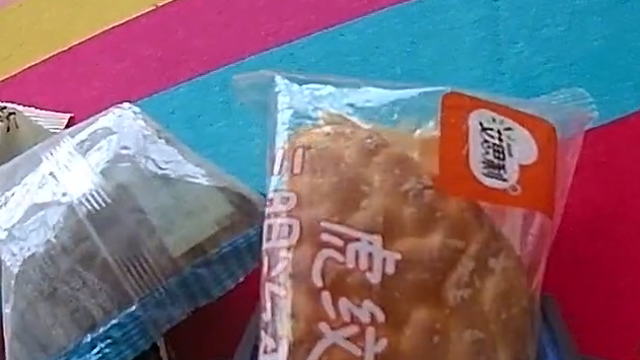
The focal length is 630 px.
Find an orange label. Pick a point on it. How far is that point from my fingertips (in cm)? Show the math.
Where the fingertips would meet: pixel (414, 334), depth: about 12.9 cm
Orange label: pixel (498, 155), depth: about 11.7 cm
Ahead = object depth - fingertip depth = 11.7 - 12.9 = -1.2 cm
Right of the fingertips: about 1.6 cm
Down from the fingertips: about -3.8 cm
Distance = sqrt(ahead^2 + right^2 + down^2) = sqrt((-1.2)^2 + 1.6^2 + (-3.8)^2) = 4.3 cm
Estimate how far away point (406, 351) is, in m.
0.098
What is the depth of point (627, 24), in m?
0.179
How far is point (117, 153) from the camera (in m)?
0.141
